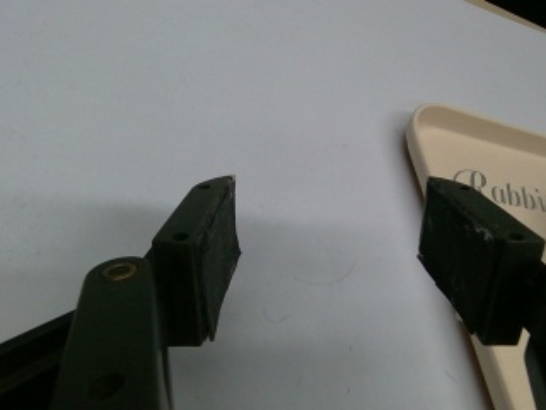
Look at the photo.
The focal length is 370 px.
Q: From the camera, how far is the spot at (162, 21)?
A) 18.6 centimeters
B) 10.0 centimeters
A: A)
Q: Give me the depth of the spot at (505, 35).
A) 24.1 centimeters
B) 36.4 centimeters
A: B)
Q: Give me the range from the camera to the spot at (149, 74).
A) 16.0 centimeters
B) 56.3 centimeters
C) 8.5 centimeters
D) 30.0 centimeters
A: A)
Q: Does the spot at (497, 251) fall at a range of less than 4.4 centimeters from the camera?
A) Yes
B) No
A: B)
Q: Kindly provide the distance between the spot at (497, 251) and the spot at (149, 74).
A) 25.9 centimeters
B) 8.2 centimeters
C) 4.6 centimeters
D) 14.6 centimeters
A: D)
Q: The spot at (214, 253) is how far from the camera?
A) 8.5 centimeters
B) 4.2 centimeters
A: A)
